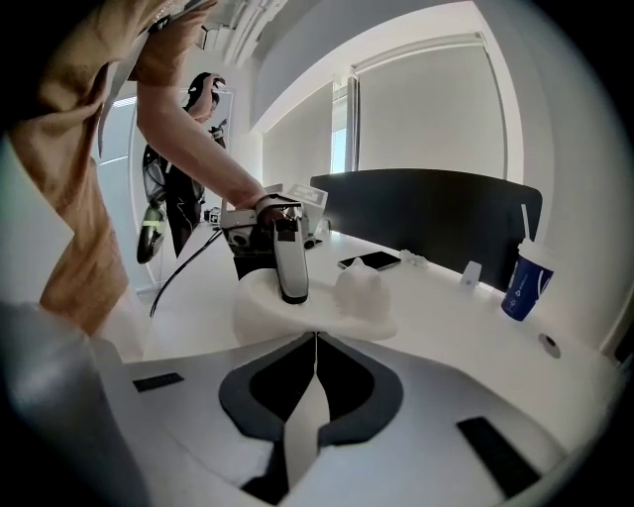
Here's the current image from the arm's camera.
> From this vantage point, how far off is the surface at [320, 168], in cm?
89.4 cm
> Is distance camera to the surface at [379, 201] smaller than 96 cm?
yes
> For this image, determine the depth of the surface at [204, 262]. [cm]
34.3 cm
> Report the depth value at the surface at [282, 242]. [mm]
149 mm
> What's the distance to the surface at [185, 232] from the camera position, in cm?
80.9 cm
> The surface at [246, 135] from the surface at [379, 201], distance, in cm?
197.0 cm
